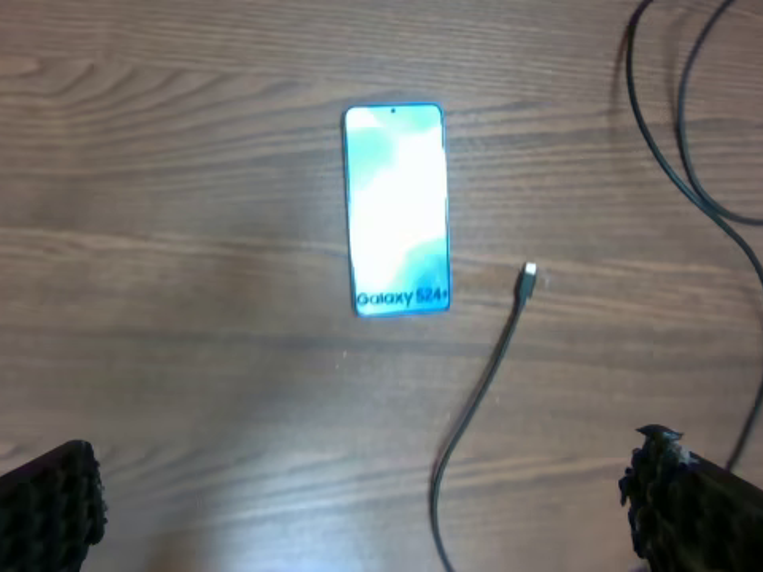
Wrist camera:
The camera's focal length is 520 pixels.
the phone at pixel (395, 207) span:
155 millimeters
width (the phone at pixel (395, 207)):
76 millimeters
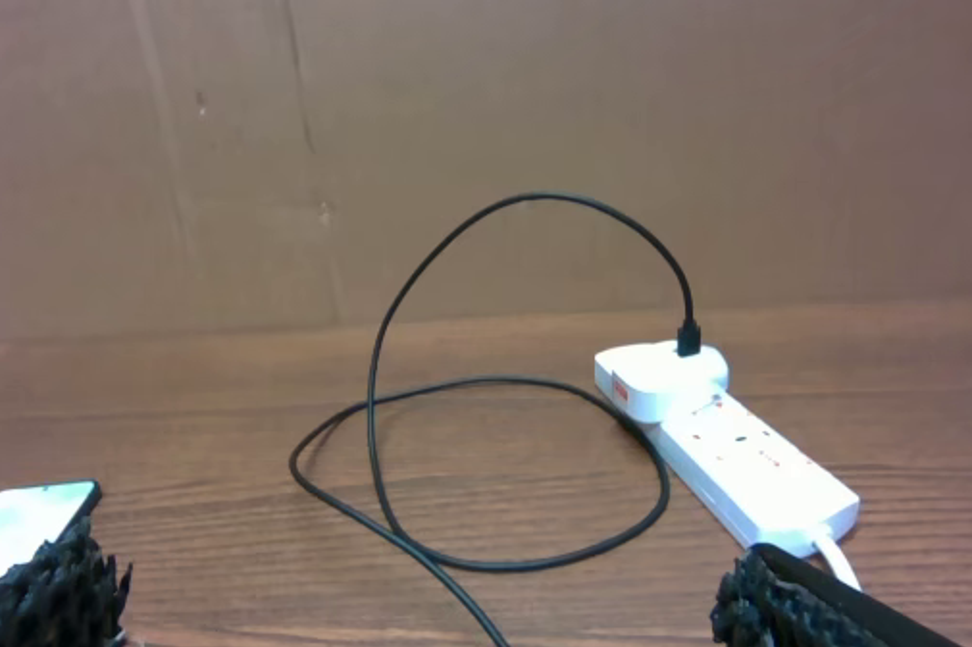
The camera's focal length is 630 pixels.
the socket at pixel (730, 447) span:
105 millimeters
